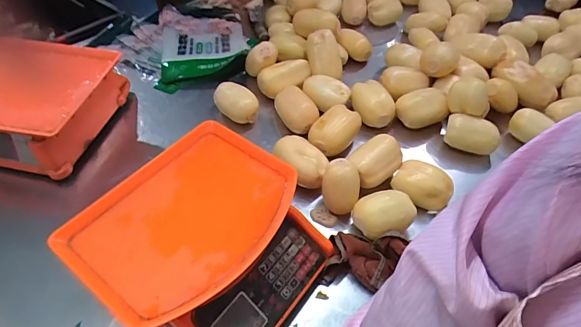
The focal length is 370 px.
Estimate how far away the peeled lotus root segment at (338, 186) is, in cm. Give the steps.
Edges: (340, 158), (340, 215)
True size ≈ 9.7 cm
Apparent size = 215 - 158 = 57 px
Depth = focal length · true size / apparent size = 370 · 9.7 / 57 = 63.0 cm
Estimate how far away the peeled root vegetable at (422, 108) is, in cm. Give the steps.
Edges: (395, 109), (448, 109)
True size ≈ 11.0 cm
Apparent size = 448 - 395 = 53 px
Depth = focal length · true size / apparent size = 370 · 11.0 / 53 = 76.8 cm
